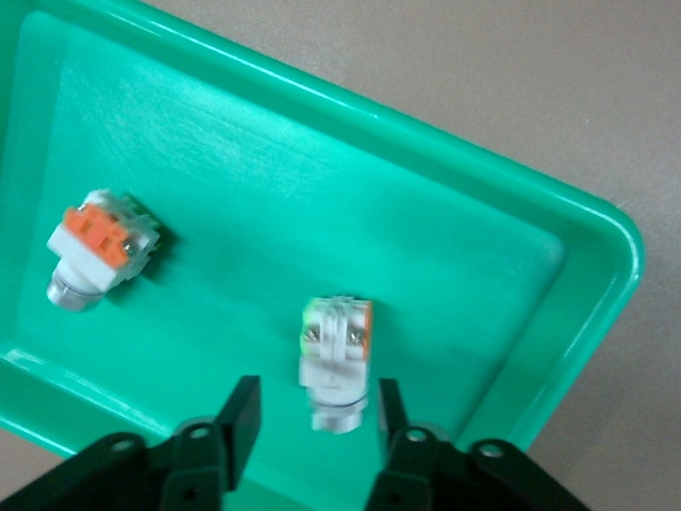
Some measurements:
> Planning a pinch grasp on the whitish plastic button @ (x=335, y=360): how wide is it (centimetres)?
Just about 3.3 cm.
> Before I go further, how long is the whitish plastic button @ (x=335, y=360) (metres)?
Somewhere around 0.067 m.
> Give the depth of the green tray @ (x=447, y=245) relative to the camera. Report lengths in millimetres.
About 204 mm from the camera.
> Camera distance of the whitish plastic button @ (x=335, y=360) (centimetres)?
It's about 19.3 cm away.
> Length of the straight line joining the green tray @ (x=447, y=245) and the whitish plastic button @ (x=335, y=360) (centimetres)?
Somewhere around 7.8 cm.
